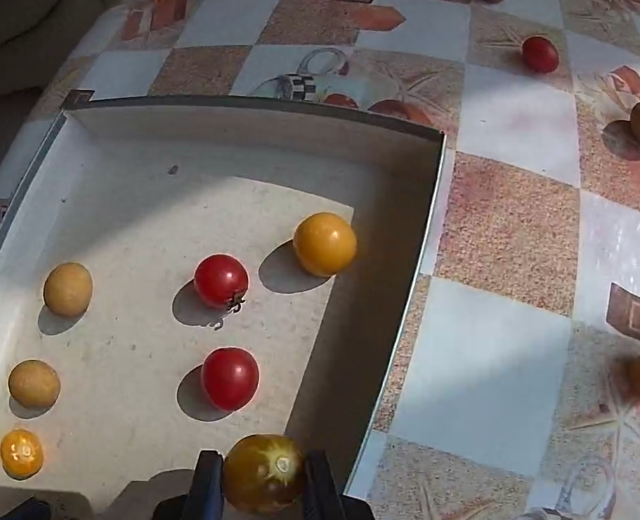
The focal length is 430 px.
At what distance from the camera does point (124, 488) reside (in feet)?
0.515

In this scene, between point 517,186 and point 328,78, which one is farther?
point 328,78

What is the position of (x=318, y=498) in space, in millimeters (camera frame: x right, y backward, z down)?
(1, -85, 52)

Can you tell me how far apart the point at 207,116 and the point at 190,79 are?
73 mm

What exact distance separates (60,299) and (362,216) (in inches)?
5.68

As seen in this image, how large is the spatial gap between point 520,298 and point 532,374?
3.2 centimetres

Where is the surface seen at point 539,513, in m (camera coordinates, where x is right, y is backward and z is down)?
(0.091, -0.132, 0.091)

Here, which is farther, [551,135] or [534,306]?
[551,135]

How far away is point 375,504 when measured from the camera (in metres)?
0.145

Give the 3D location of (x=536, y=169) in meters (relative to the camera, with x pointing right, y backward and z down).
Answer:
(0.104, -0.188, -0.048)

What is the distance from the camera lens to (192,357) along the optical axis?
17.6cm

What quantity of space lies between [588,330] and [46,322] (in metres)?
0.265

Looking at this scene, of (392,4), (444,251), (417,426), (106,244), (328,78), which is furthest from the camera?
(392,4)

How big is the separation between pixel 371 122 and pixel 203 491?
0.486 ft

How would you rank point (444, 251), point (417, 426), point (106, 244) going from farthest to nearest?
point (106, 244) > point (444, 251) > point (417, 426)

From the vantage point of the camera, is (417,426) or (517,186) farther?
(517,186)

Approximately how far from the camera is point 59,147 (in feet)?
0.716

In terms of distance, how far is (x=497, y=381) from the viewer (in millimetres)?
156

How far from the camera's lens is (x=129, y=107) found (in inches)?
8.17

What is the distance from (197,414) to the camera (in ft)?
0.544

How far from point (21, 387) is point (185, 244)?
0.347 ft

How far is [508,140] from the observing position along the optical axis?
0.196 m

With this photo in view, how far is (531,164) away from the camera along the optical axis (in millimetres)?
190
